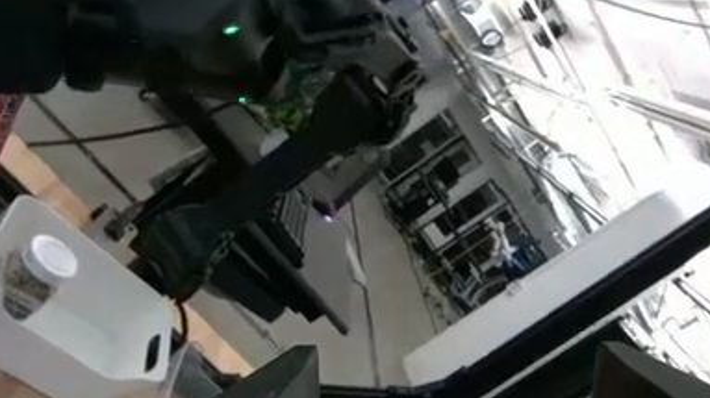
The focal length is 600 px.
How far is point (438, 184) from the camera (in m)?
5.076
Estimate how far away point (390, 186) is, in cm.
516.7
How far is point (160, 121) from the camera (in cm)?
352.3
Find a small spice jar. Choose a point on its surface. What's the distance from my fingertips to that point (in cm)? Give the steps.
Where the fingertips would meet: pixel (461, 368), depth: about 11.0 cm
Small spice jar: pixel (39, 265), depth: about 48.6 cm
Ahead = object depth - fingertip depth = 48.6 - 11.0 = 37.6 cm
Right of the fingertips: about -30.9 cm
Down from the fingertips: about -1.7 cm
Distance = sqrt(ahead^2 + right^2 + down^2) = sqrt(37.6^2 + (-30.9)^2 + (-1.7)^2) = 48.7 cm
